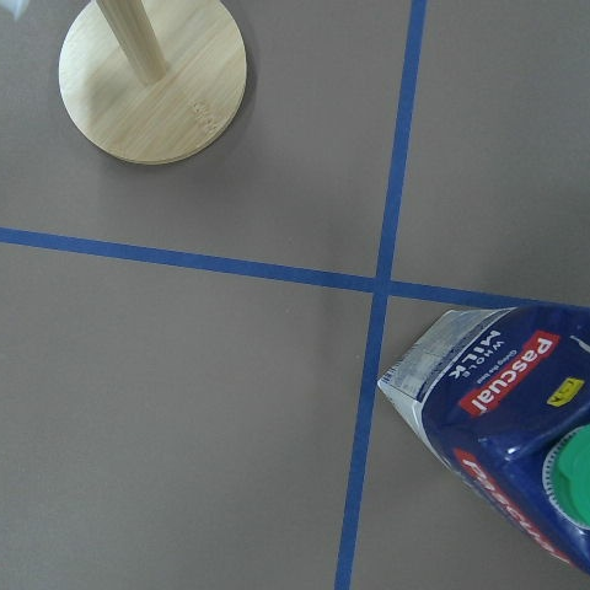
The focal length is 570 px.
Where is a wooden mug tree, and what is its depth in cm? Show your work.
Pixel: (153, 91)
Endpoints: (59, 81), (245, 81)
Size in the image = 245 - 59 = 186 px
Physical size ≈ 12.4 cm
Depth = focal length * physical size / size in the image = 570 * 12.4 / 186 = 38.0 cm
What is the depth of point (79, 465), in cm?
38.4
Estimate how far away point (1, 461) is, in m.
0.387
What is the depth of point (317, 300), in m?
0.381
